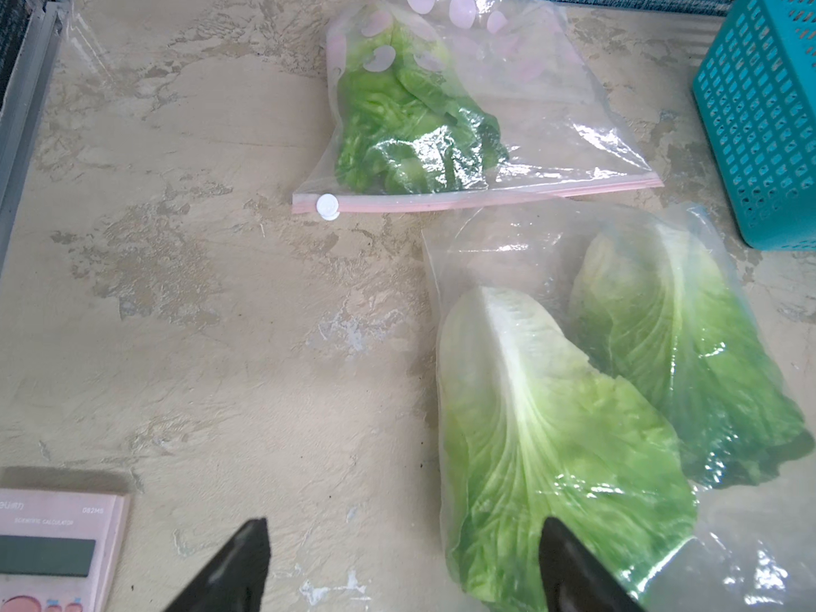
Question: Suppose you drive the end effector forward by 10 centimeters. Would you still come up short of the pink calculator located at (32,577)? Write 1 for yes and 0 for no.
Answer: 0

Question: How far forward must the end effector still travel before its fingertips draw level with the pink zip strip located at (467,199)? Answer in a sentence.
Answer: For the fingertips to be even with the pink zip strip located at (467,199), the arm must advance 20.9 centimeters.

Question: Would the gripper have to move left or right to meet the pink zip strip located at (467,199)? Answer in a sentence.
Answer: Horizontally, the pink zip strip located at (467,199) is offset from the gripper to the right.

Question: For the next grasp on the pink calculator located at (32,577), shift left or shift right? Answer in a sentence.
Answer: The side of the gripper that the pink calculator located at (32,577) is on is the left.

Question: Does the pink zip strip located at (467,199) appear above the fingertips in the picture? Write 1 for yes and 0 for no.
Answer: 1.

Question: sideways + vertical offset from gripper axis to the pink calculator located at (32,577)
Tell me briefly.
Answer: Go 21.1 centimeters left and 13.2 centimeters down.

